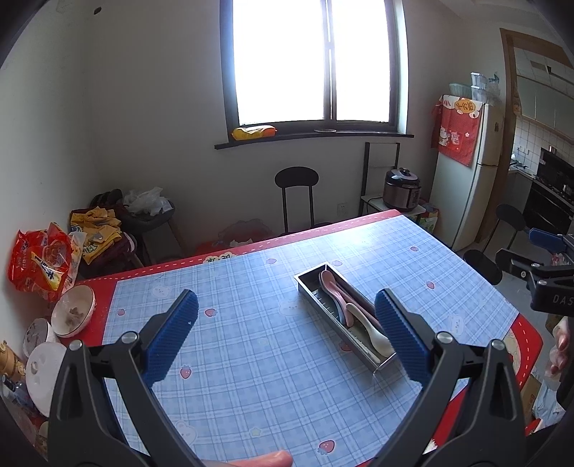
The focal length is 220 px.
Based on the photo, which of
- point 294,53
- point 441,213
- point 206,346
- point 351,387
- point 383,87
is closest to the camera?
point 351,387

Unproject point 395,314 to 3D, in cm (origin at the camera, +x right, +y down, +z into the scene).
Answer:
(4.9, 3.7, 8.5)

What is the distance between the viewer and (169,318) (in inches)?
3.23

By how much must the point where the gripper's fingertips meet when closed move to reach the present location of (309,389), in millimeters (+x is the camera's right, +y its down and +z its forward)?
(40, 244, 186)

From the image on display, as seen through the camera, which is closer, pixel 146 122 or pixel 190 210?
pixel 146 122

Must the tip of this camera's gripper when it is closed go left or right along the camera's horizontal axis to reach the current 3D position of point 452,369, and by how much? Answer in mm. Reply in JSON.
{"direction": "right", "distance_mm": 54}

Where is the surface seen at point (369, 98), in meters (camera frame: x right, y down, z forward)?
(0.657, -1.050, 1.443)

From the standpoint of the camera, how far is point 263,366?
1.183 ft

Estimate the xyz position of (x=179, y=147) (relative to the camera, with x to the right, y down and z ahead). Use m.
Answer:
(-0.599, -0.466, 1.066)

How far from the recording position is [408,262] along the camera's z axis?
0.58 meters

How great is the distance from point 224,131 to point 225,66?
40.6 cm

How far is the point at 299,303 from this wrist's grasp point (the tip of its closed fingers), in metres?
0.38

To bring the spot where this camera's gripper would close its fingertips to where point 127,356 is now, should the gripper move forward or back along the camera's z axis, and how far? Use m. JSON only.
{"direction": "back", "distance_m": 0.077}

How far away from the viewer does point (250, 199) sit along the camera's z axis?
136.8 cm

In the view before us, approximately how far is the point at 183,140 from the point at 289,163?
659mm

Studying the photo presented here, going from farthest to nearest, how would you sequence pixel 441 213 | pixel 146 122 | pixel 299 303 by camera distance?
pixel 441 213 > pixel 146 122 > pixel 299 303

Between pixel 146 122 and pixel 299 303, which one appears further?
pixel 146 122

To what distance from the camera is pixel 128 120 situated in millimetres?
869

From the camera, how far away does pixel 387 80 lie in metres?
1.39

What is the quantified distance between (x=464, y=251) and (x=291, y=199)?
1.78 metres

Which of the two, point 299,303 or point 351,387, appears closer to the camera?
point 351,387

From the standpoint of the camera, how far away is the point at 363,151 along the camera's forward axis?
1.49 m

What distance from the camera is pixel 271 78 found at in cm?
114.5

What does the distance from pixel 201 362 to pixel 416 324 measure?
1.392 feet

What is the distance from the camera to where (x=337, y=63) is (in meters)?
1.21

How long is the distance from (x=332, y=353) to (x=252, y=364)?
0.16m

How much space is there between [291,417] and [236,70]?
1.52m
